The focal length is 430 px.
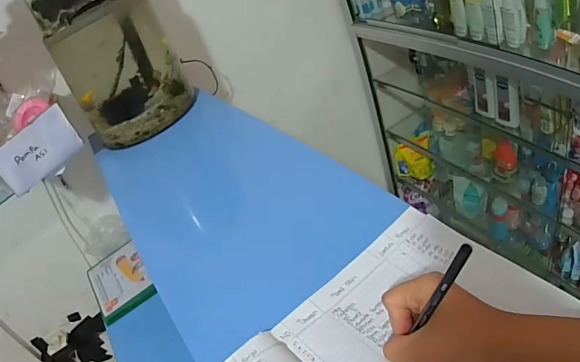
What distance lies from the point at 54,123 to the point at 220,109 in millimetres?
384

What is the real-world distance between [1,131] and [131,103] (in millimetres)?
320

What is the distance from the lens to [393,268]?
1.369 ft

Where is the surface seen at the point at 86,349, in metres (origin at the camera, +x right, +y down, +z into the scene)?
(-0.743, 0.606, 1.355)

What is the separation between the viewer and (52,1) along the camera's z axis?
30.71 inches

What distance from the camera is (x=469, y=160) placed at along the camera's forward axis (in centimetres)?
148.9

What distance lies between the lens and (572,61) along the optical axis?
101.2 cm

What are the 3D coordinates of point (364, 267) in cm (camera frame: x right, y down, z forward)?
(7.7, 8.8, 42.9)

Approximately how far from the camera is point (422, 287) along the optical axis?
0.317m

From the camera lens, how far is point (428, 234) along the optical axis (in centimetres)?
43.3

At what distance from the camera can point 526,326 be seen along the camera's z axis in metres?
0.264

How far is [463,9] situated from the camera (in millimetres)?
1005

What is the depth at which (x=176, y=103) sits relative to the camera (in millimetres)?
913

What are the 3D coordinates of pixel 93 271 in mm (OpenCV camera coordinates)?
(-560, 251, 1114)
